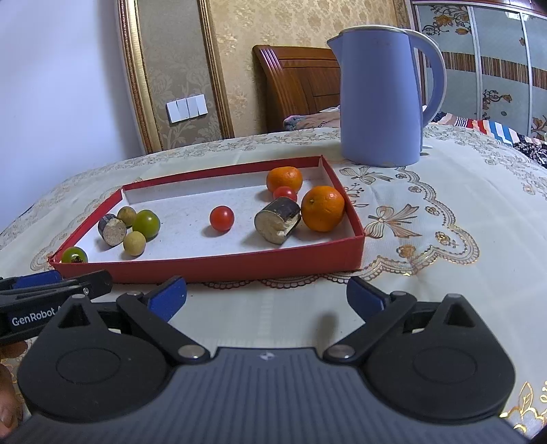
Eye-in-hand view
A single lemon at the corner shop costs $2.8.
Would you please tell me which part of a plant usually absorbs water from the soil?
The roots usually absorb water from the soil.
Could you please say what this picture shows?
A robot gripper faces a red-rimmed white tray of small fruit and vegetable-like items on a cloth-covered table, with a bluish-purple jug behind it.
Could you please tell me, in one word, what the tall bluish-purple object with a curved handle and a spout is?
Jug
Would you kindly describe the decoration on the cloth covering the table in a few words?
Brown floral and scalloped designs
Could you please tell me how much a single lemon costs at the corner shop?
$2.8
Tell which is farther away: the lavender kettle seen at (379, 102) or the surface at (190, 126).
surface at (190, 126)
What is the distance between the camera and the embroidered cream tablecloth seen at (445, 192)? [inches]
10.7
